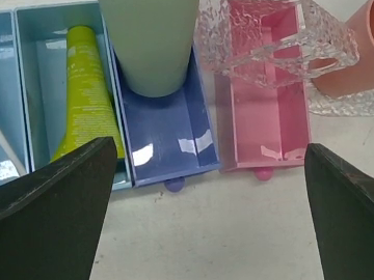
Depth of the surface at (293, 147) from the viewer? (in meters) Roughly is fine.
0.41 m or so.

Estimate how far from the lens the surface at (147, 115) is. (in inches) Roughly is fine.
It's about 17 in away.

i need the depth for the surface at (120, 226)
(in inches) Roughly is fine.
About 16 in from the camera.

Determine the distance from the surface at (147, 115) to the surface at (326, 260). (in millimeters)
approx 322 mm

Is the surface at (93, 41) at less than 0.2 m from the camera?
no

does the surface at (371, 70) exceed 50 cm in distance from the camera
no

